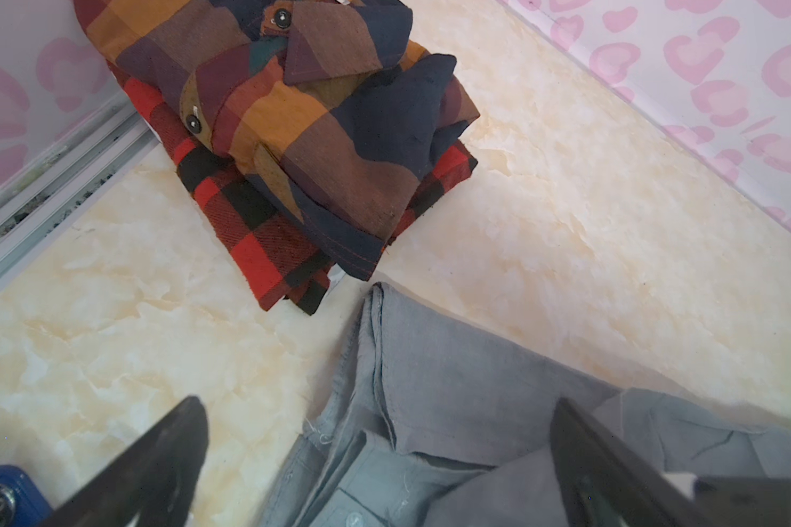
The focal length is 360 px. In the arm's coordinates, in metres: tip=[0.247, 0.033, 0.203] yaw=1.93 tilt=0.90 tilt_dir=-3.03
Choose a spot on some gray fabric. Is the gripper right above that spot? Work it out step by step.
Gray fabric: at (422, 452)
Spot straight below the gripper: (293, 390)
Offset right in the image ~ 0.088 m
Offset up in the image ~ -0.037 m
Image right, in the arm's axes = (cos(yaw), sin(yaw)) = (cos(1.93), sin(1.93)) = (-0.352, 0.936)
Image up, in the arm's axes = (-sin(yaw), cos(yaw)) = (-0.936, -0.352)
Move = offset right * image right + offset up * image up = 0.088 * (-0.352, 0.936) + (-0.037) * (-0.936, -0.352) = (0.004, 0.095) m
Target = tip + move = (0.247, 0.033) + (0.004, 0.095) = (0.251, 0.128) m
Length of the move = sqrt(0.004**2 + 0.095**2) = 0.095 m
Lined up (within 0.02 m)? 0.095 >= 0.02, so no
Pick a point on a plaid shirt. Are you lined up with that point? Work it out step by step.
Plaid shirt: at (244, 19)
Spot straight below the gripper: (293, 390)
Offset right in the image ~ -0.062 m
Offset up in the image ~ 0.228 m
Image right, in the arm's axes = (cos(yaw), sin(yaw)) = (cos(1.93), sin(1.93)) = (-0.352, 0.936)
Image up, in the arm's axes = (-sin(yaw), cos(yaw)) = (-0.936, -0.352)
Move = offset right * image right + offset up * image up = -0.062 * (-0.352, 0.936) + 0.228 * (-0.936, -0.352) = (-0.192, -0.138) m
Target = tip + move = (0.247, 0.033) + (-0.192, -0.138) = (0.055, -0.105) m
Length of the move = sqrt((-0.192)**2 + (-0.138)**2) = 0.236 m
Lined up (within 0.02 m)? 0.236 >= 0.02, so no
